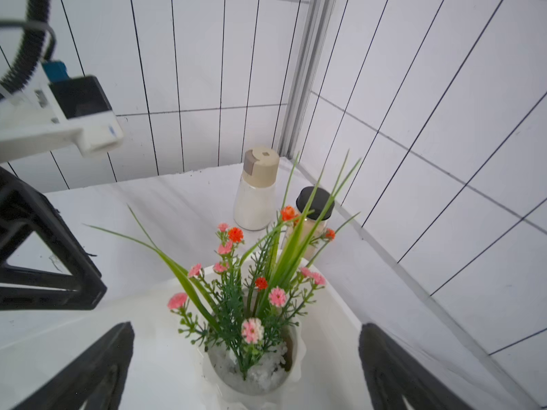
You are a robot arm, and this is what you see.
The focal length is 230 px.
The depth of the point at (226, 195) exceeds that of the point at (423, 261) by 57 mm.
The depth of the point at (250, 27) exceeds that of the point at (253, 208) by 59 mm.
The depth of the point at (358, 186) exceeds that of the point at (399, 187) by 62 mm.
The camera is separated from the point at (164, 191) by 394 mm.
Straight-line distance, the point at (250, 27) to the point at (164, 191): 306 mm.
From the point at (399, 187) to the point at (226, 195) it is 281 mm.
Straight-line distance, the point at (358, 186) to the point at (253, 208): 212 mm.
